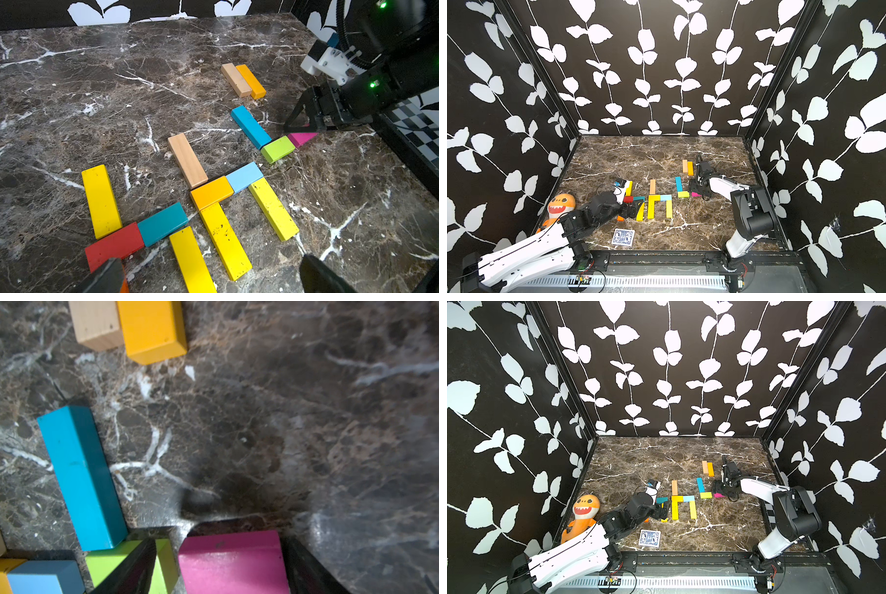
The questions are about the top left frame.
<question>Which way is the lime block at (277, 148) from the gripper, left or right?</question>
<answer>right</answer>
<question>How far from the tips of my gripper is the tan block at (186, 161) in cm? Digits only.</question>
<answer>20.3</answer>
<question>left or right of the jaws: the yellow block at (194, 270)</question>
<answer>left</answer>
